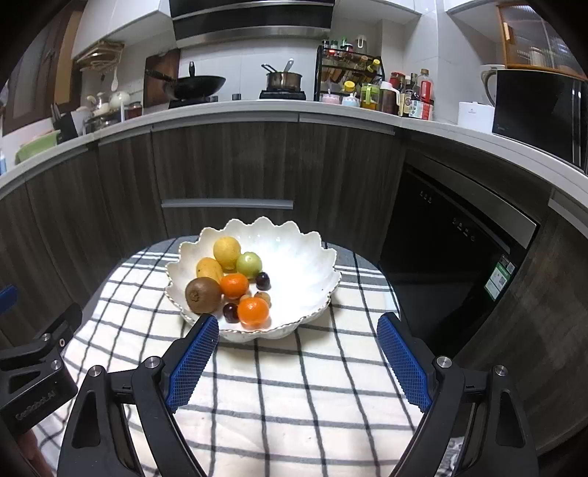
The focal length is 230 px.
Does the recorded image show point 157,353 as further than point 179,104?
No

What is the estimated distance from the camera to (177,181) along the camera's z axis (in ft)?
2.65

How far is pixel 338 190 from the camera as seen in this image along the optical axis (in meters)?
0.85

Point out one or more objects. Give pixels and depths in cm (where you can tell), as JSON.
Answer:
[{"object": "counter", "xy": [257, 108], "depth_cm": 65.0}, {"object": "range hood", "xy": [254, 22]}, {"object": "wok", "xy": [200, 86], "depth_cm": 74.9}, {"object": "white scalloped bowl", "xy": [301, 264], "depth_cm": 43.0}, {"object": "checked cloth", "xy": [279, 396], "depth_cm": 24.0}]

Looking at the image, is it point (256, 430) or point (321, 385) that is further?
point (321, 385)

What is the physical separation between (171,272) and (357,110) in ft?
2.42

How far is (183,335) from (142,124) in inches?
33.15

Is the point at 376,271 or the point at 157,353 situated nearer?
the point at 157,353

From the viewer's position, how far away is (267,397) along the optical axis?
0.24m

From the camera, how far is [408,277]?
0.72 m

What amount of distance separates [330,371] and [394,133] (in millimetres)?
808

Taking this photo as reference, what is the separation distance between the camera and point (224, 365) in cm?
27.0

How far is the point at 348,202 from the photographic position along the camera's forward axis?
87.3 cm

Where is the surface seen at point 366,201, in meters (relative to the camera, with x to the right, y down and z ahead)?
(0.279, -0.204, 0.871)

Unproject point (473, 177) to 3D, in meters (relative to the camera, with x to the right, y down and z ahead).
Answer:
(0.399, -0.171, 0.380)

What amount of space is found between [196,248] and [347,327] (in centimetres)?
30.5

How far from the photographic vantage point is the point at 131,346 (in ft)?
0.85

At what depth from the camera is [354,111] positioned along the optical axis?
25.69 inches
